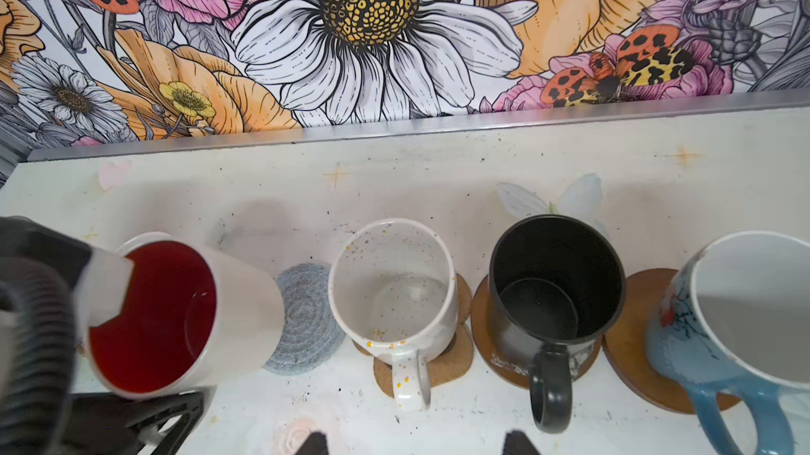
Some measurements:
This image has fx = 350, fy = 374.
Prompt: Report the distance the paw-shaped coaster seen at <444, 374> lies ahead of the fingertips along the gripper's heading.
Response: Close to 16.4 cm.

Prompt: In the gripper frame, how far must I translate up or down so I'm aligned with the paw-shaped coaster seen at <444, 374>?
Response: It's 14.0 cm down in the gripper's frame.

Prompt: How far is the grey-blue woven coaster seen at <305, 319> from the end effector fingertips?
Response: 27.3 cm in a straight line.

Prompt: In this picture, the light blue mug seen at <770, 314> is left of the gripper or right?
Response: I'd say right.

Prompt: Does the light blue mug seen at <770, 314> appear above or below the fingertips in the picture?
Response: The light blue mug seen at <770, 314> appears above the fingertips in the picture.

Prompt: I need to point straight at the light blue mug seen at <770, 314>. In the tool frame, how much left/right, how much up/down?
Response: Shift 22.9 cm right and 4.8 cm down.

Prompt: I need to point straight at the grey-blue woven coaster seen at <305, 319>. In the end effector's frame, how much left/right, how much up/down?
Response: It's 10.4 cm left and 12.6 cm down.

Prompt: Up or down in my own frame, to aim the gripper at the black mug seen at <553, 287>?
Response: Shift down.

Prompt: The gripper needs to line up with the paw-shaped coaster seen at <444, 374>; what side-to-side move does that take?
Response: I'd say 2.8 cm right.

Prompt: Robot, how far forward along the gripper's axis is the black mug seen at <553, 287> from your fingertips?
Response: 19.5 cm.

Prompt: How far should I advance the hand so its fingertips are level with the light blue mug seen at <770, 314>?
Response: Estimated 11.9 cm.

